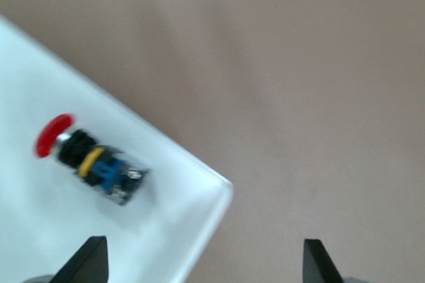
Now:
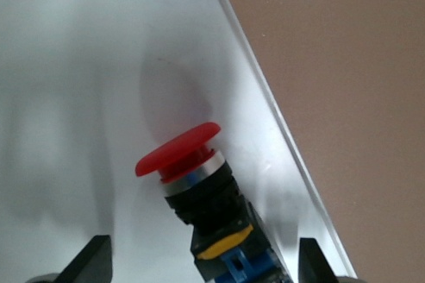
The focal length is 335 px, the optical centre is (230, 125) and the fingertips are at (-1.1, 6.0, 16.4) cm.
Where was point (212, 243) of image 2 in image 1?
[83, 165]
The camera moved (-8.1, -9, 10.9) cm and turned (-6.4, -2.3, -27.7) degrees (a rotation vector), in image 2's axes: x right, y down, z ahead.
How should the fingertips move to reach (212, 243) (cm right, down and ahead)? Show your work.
Same point in image 1: (83, 165)
Lens distortion: small
Without the rotation = (83, 165) rotated by (6.4, 2.3, 27.7) degrees = (105, 60)
Shift in y = 60 − 243 = -183 px
Pixels from centre = 60 − 125 = -65 px
Depth = (focal length × move down − pixels from centre × move ahead) / shift = (335 × (-9) − (-65) × 10.9) / (-183) = (-3015 − (-708.5)) / (-183) = -2306.5 / (-183) = 12.6 cm
Right of the camera = (x − centre x) × depth / focal length = (212 − 230) × 12.6 / 335 = -0.7 cm
Down from the camera = (y − centre y) × depth / focal length = (243 − 125) × 12.6 / 335 = 4.4 cm
From the fingertips = (right, down, depth) − fingertips = (-0.7, 4.4, 12.6) − (-1.1, 6.0, 16.4) = (0.4, -1.6, -3.8) cm
Between the fingers? no
